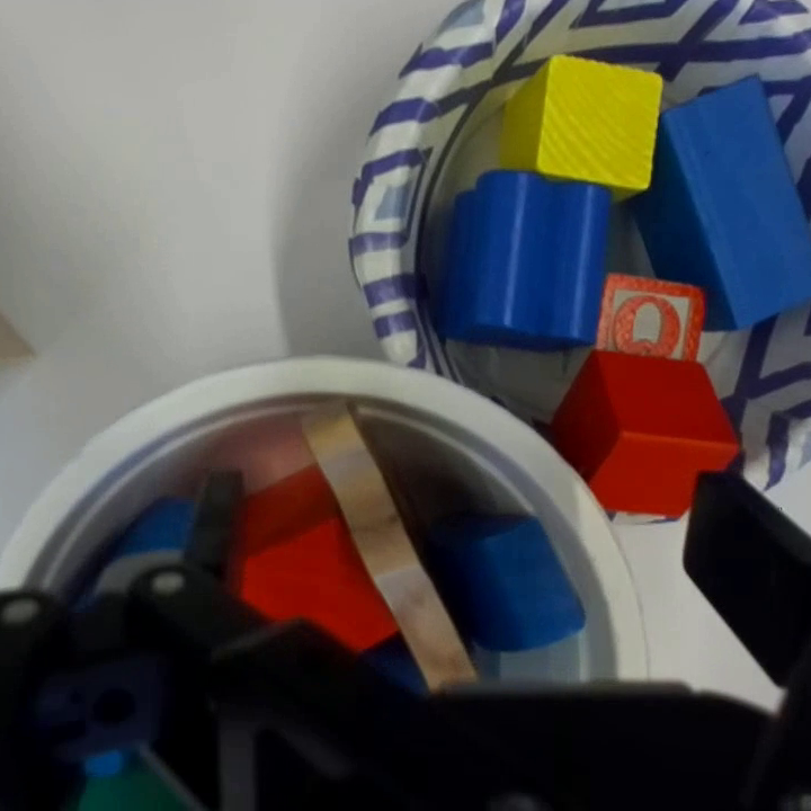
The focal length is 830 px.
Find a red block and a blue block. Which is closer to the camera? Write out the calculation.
Red block: at (640, 424), depth ~ 19.2 cm
Blue block: at (724, 229), depth ~ 21.4 cm
Compare the depths: 19.2 < 21.4
Answer: red block
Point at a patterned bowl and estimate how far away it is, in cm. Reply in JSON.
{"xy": [794, 367], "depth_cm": 23.2}
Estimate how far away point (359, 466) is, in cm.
16.6
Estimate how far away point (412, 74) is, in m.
0.202
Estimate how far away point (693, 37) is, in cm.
22.3
